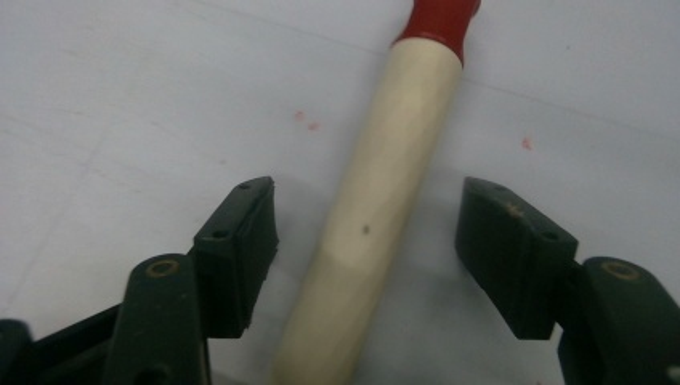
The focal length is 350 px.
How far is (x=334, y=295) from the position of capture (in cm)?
9.3

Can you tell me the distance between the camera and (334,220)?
0.329 ft

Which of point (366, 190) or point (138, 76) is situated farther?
point (138, 76)

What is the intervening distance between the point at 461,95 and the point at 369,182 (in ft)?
0.170

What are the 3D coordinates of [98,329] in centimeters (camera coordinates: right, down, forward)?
(-4.2, 2.4, 6.0)

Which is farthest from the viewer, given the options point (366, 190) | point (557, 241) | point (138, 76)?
point (138, 76)

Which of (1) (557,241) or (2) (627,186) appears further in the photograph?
(2) (627,186)

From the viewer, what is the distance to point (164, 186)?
0.115 meters

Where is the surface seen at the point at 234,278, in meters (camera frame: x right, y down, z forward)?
(-0.020, 0.016, 0.066)

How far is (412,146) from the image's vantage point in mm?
100

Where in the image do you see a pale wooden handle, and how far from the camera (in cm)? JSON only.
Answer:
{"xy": [385, 183], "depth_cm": 9.8}

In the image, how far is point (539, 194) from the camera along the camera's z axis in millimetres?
113

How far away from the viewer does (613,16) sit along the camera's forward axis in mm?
129

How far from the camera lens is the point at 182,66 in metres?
0.127

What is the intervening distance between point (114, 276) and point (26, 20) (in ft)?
0.352

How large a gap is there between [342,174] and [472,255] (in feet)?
0.159

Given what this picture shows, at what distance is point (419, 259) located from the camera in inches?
4.26

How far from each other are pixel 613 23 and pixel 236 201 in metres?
0.149
